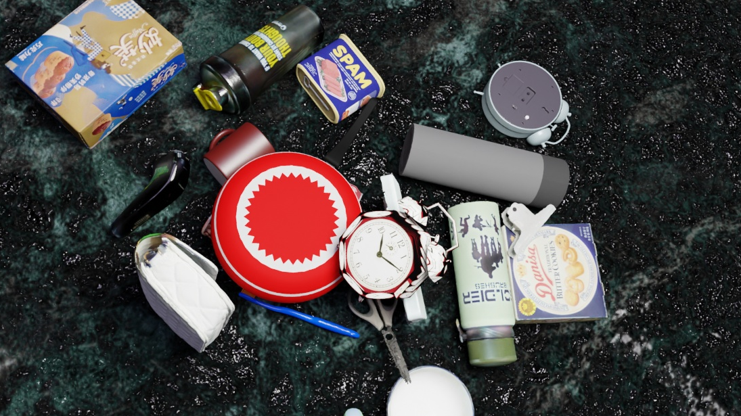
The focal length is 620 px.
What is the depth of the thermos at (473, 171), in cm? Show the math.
Edges: (402, 148), (567, 187)
Actual size across the line of sight ~ 26.0 cm
Apparent size = sqrt((567 - 402)**2 + (187 - 148)**2) = 170 px
Depth = focal length * actual size / apparent size = 620 * 26.0 / 170 = 94.8 cm
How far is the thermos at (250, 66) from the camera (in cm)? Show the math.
Edges: (198, 100), (323, 27)
Actual size across the line of sight ~ 22.4 cm
Apparent size = sqrt((323 - 198)**2 + (100 - 27)**2) = 145 px
Depth = focal length * actual size / apparent size = 620 * 22.4 / 145 = 95.8 cm
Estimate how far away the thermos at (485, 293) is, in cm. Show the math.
Edges: (478, 200), (490, 366)
Actual size across the line of sight ~ 24.2 cm
Apparent size = sqrt((490 - 478)**2 + (366 - 200)**2) = 166 px
Depth = focal length * actual size / apparent size = 620 * 24.2 / 166 = 90.4 cm
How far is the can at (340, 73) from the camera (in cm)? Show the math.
Edges: (318, 50), (359, 109)
Actual size across the line of sight ~ 11.3 cm
Apparent size = sqrt((359 - 318)**2 + (109 - 50)**2) = 72 px
Depth = focal length * actual size / apparent size = 620 * 11.3 / 72 = 97.3 cm
